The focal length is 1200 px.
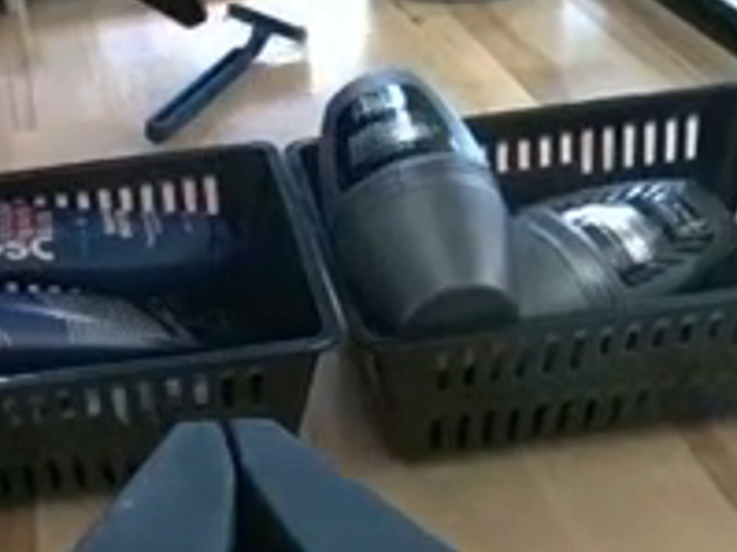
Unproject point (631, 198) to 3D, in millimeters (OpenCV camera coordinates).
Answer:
(76, -23, 382)

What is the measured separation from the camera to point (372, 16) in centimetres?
60.6

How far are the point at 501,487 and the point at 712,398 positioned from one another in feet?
0.200

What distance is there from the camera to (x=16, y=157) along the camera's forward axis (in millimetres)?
492

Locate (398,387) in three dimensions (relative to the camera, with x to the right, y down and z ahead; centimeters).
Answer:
(0.6, 2.8, 30.9)

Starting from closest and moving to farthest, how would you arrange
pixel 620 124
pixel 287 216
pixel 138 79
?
1. pixel 287 216
2. pixel 620 124
3. pixel 138 79

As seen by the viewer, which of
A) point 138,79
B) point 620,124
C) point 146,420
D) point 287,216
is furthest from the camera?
point 138,79

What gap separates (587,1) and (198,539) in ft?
1.855

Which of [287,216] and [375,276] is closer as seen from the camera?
[375,276]

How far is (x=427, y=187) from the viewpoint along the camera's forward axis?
0.310 meters

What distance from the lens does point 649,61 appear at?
0.553 meters

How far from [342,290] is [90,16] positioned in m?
0.362

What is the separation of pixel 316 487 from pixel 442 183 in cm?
22.4

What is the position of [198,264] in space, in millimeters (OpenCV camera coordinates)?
(-52, -3, 358)

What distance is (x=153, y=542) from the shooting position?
0.256 ft

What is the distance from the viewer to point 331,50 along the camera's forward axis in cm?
57.8

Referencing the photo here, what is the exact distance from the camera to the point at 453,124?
0.333 meters

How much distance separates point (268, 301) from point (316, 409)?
0.113 feet

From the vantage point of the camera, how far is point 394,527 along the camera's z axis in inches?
3.29

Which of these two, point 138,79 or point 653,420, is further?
point 138,79

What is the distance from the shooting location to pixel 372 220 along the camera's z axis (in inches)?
12.22

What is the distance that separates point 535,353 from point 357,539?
0.760 ft
